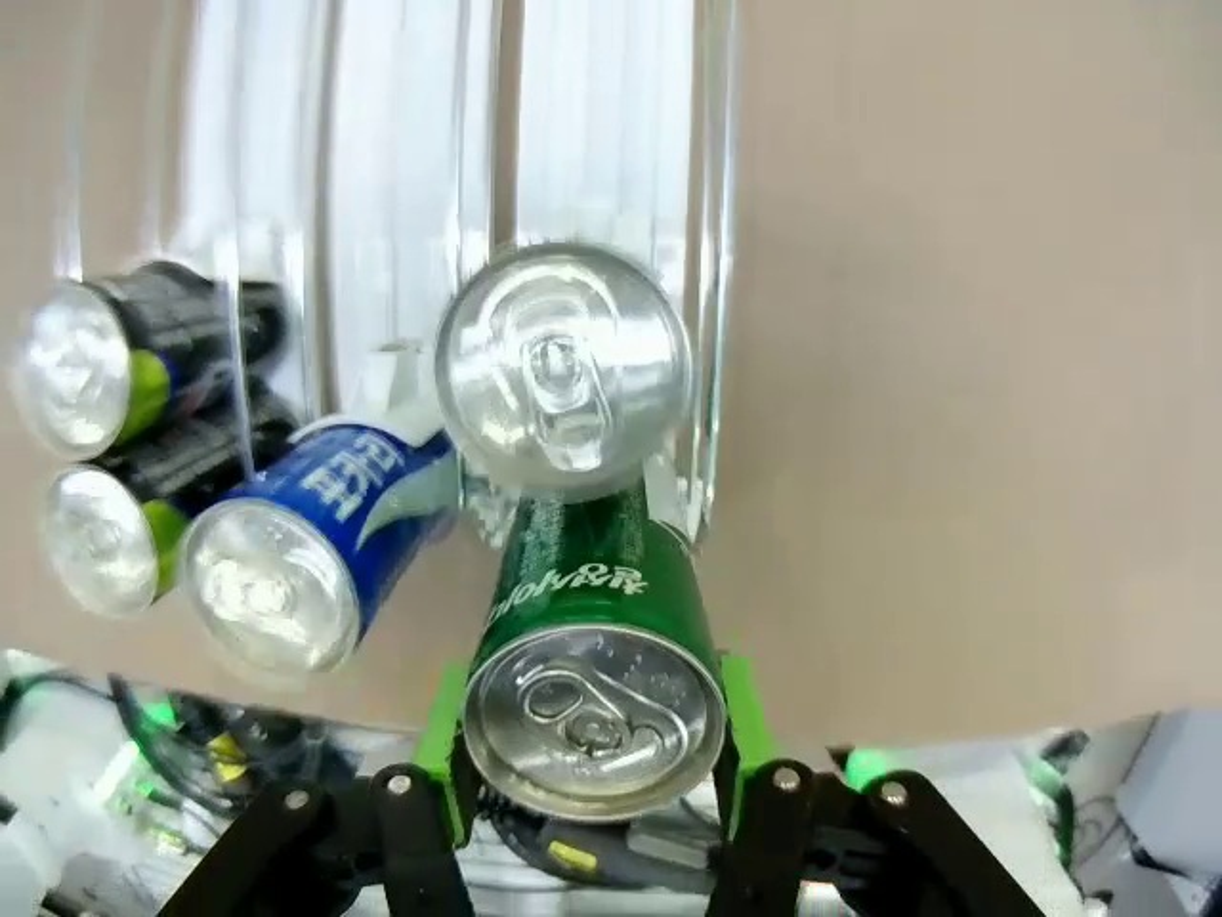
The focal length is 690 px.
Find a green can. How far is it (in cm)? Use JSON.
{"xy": [596, 705], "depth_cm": 11.3}
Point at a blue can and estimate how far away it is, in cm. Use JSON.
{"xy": [294, 562], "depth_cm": 14.7}
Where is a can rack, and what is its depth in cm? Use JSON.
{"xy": [354, 157], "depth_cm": 24.0}
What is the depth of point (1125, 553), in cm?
29.1
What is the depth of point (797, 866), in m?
0.079
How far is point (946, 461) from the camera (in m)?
0.279
